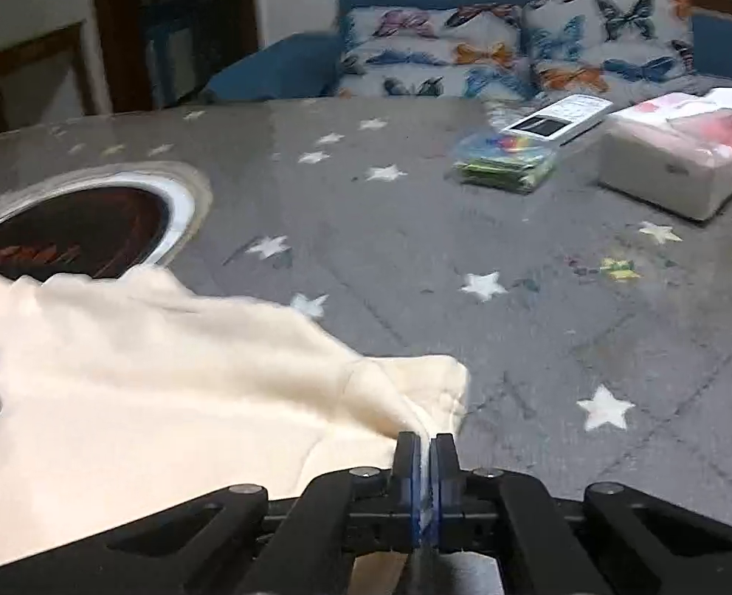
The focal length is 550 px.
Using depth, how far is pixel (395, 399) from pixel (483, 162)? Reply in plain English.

~24.6 centimetres

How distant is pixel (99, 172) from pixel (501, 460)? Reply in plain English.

Looks like 46.6 centimetres.

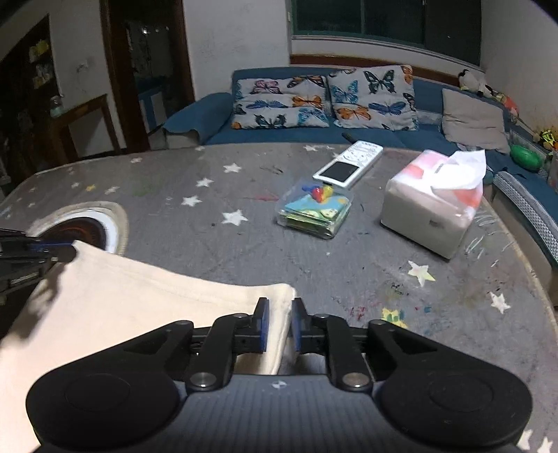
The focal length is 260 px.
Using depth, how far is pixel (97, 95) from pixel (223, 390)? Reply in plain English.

~284.3 centimetres

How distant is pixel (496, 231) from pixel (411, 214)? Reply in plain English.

Looks like 14.7 centimetres.

